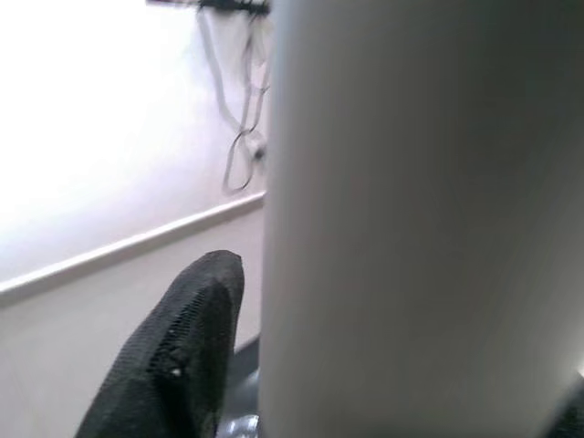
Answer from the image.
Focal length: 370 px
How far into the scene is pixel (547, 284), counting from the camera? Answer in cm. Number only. 4.8
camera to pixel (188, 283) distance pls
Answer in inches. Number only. 3.0
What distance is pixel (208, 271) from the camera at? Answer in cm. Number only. 7.9
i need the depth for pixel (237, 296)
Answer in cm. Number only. 8.4
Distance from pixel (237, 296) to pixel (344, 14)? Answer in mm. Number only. 61
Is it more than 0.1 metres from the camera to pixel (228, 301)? Nope
